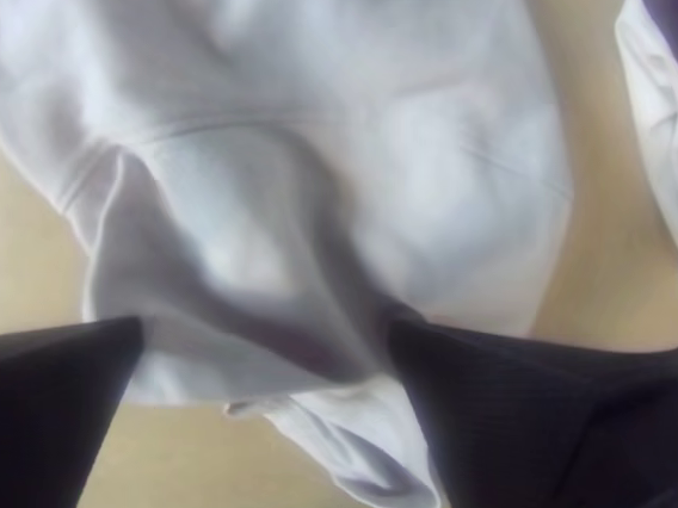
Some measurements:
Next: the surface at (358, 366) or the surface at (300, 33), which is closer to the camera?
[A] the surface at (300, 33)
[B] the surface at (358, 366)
[A]
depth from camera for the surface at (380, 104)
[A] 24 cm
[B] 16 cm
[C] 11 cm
[C]
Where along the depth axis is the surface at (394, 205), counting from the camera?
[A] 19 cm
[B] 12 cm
[B]
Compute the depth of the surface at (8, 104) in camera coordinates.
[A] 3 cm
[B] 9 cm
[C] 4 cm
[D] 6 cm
[B]
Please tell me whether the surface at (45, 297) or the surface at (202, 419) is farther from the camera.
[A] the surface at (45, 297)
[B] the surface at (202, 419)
[B]
